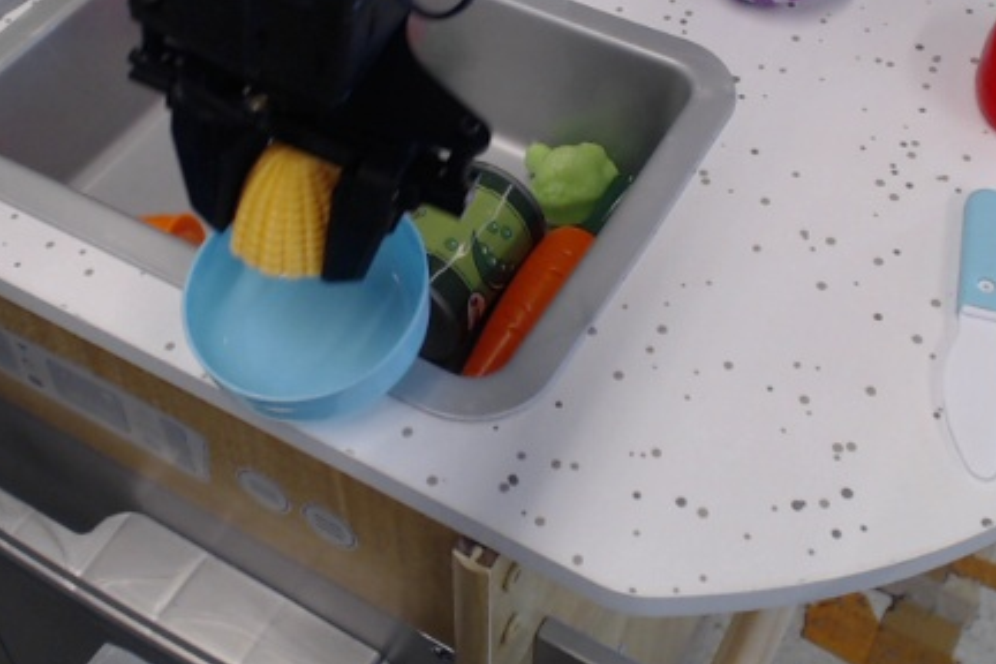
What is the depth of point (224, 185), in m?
0.399
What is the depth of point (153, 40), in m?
0.372
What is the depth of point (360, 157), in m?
0.365
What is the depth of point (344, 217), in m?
0.372
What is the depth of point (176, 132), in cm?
37.5
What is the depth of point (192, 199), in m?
0.395
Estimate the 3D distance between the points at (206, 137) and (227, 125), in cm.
0.6
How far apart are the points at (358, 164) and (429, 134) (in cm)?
2.5
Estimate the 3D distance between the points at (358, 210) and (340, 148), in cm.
1.7
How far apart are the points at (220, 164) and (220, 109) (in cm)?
2.4
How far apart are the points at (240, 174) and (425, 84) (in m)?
0.077
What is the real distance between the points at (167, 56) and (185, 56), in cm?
1.1
